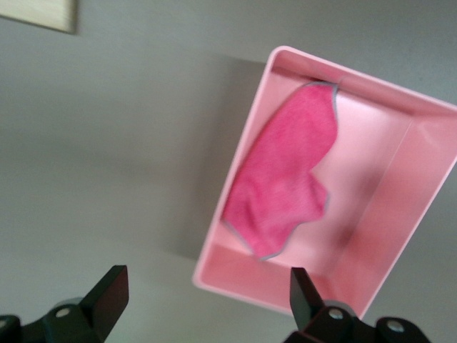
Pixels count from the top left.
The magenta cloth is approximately 13.2 centimetres in width.
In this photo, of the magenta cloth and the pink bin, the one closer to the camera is the pink bin.
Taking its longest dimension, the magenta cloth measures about 27.2 centimetres.
